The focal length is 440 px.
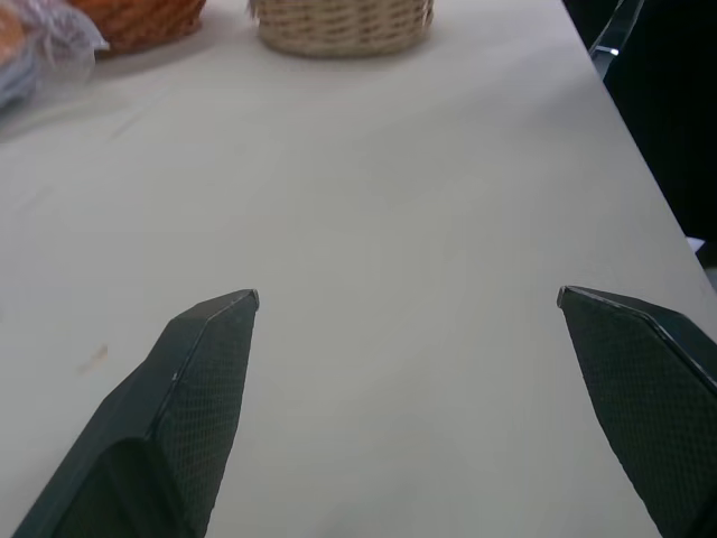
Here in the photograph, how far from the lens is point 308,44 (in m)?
0.413

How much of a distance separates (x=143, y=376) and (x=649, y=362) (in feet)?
0.262

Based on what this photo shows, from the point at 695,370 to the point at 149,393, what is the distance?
0.078 m

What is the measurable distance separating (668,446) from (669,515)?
1.0cm

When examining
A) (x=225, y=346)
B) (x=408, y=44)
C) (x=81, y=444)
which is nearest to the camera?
(x=81, y=444)

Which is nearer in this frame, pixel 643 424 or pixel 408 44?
pixel 643 424

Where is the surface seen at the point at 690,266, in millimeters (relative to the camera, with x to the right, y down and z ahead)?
(165, -2, 217)

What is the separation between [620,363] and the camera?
0.263 feet

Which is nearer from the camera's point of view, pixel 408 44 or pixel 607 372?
pixel 607 372

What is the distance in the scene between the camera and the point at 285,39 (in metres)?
0.420

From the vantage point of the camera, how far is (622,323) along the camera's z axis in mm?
79

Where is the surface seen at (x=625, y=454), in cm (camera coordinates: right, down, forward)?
(4.8, 3.3, 7.8)

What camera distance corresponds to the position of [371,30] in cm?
39.9

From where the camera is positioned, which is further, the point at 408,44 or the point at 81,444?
the point at 408,44

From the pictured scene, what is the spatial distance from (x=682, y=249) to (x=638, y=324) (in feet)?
0.640

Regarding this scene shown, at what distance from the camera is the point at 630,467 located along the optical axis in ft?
0.252

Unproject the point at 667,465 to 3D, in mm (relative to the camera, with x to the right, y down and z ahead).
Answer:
(48, 30, 68)

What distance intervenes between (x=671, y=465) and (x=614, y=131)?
1.079 ft

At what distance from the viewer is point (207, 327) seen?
7.4cm

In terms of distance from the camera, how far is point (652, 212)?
250mm

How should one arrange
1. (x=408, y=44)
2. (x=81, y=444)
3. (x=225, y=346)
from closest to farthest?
(x=81, y=444)
(x=225, y=346)
(x=408, y=44)

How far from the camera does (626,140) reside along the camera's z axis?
1.045ft
